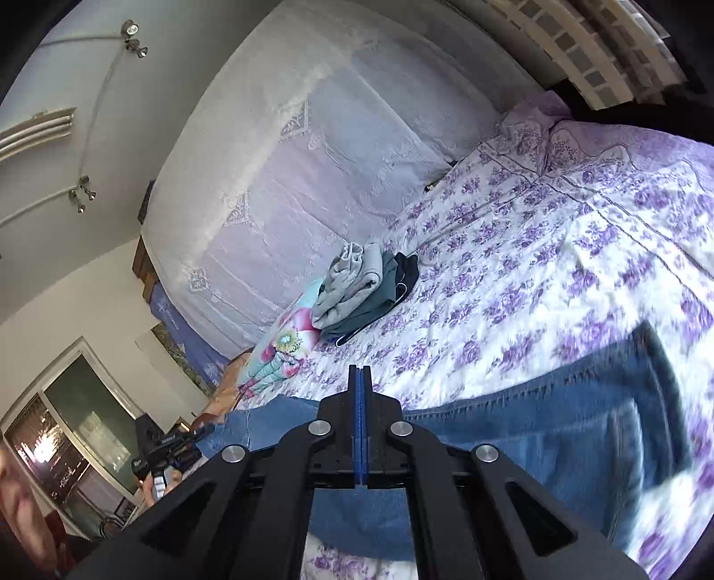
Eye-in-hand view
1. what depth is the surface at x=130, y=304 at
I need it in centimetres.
About 163.4 centimetres
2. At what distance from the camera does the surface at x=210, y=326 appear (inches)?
About 53.2 inches
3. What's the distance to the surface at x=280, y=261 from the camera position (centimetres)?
About 110.0 centimetres
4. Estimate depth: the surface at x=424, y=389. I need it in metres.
About 0.324 metres
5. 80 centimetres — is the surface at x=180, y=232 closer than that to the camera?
No
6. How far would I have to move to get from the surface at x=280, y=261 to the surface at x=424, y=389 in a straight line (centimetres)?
About 92.0 centimetres
